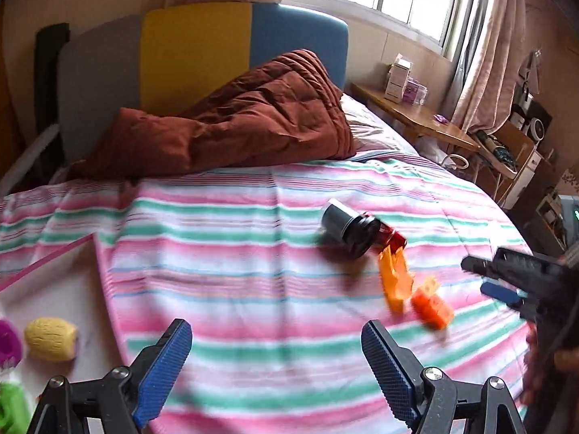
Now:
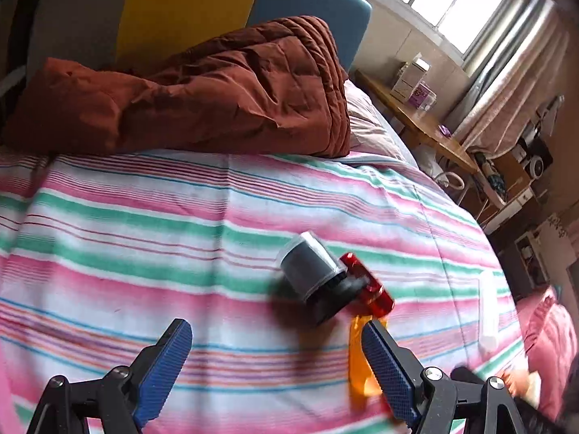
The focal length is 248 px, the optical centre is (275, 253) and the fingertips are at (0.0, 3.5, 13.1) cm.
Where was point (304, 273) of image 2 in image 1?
[336, 223]
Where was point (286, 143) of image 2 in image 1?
[307, 153]
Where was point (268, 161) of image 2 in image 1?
[298, 167]
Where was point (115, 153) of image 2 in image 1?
[188, 173]
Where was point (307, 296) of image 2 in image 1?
[341, 235]
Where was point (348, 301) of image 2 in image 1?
[371, 240]
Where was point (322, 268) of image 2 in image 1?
[346, 216]
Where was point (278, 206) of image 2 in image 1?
[312, 193]
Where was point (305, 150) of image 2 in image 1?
[321, 156]
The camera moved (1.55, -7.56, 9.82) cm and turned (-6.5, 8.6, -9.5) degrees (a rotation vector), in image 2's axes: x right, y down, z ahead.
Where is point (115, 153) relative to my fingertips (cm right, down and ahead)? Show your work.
Match in image 1: (188, 173)
Lens distortion: too large to triangulate
Estimated depth ≈ 20.3 cm
Right of the camera ≈ -16.7 cm
Down from the camera ≈ -10.5 cm
Offset = (right, down, depth) - fingertips = (-16.7, -10.5, 20.3) - (0.0, 3.5, 13.1) = (-16.7, -14.0, 7.2) cm
Between the fingers? no
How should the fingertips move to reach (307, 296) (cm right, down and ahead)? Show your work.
Match in image 1: (341, 235)
Lens distortion: small
Corrected for the turn = (341, 235) rotated by (6.5, -8.6, 9.5) degrees = (307, 215)
Parallax in y = 215 - 296 = -81 px
Pixels from centre = 215 - 253 = -38 px
Depth = (focal length · move down - pixels from centre · move ahead) / parallax = (248 · (-7.56) - (-38) · 9.82) / (-81) = (-1874.88 - (-373.16)) / (-81) = -1501.72 / (-81) = 18.5 cm
Right of the camera = (x - centre x) · depth / focal length = (307 - 275) · 18.5 / 248 = 2.4 cm
Down from the camera = (y - centre y) · depth / focal length = (296 - 253) · 18.5 / 248 = 3.2 cm
Offset = (right, down, depth) - fingertips = (2.4, 3.2, 18.5) - (0.0, 3.5, 13.1) = (2.4, -0.3, 5.4) cm
Between the fingers? no
